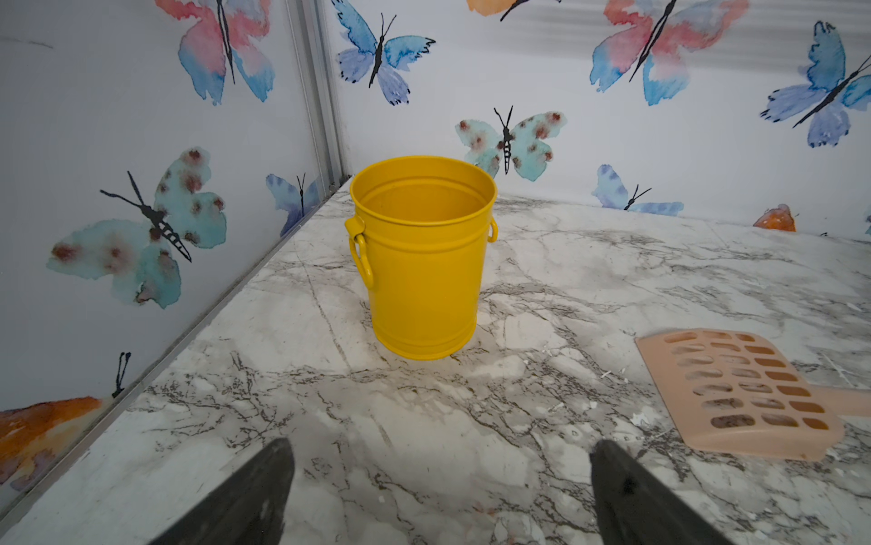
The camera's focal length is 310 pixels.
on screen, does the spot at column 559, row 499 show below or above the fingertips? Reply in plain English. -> The spot at column 559, row 499 appears below the fingertips in the image.
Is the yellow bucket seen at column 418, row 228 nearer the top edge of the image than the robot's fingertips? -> Yes.
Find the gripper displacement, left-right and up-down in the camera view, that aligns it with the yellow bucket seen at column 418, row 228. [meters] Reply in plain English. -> Correction is 0.011 m left and 0.034 m up.
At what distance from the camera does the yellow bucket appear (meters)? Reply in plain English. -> The camera is 0.169 m from the yellow bucket.
